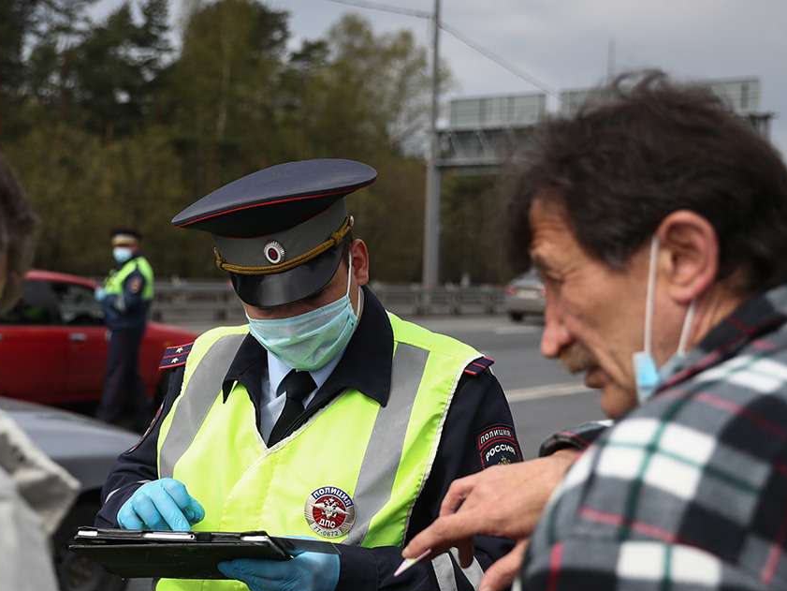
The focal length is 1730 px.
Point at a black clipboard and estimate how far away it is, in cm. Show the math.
Location: (182, 552)
Edges: (72, 552), (336, 549)
Apparent size = sqrt((336 - 72)^2 + (552 - 549)^2) = 264 px
Real size ≈ 31.4 cm
Distance from the camera = focal length * real size / apparent size = 1730 * 31.4 / 264 = 205.8 cm
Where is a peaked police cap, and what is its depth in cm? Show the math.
Location: (281, 226)
Edges: (216, 261), (376, 175)
Apparent size = sqrt((376 - 216)^2 + (261 - 175)^2) = 182 px
Real size ≈ 25.1 cm
Distance from the camera = focal length * real size / apparent size = 1730 * 25.1 / 182 = 238.6 cm
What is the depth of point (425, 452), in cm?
220.2
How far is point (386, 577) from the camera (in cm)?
212.1
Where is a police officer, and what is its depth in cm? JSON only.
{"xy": [319, 476], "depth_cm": 217.3}
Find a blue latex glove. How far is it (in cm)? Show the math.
Location: (289, 581)
Edges: (219, 569), (336, 583)
Apparent size = sqrt((336 - 219)^2 + (583 - 569)^2) = 118 px
Real size ≈ 14.2 cm
Distance from the camera = focal length * real size / apparent size = 1730 * 14.2 / 118 = 208.2 cm
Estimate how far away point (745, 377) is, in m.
1.496
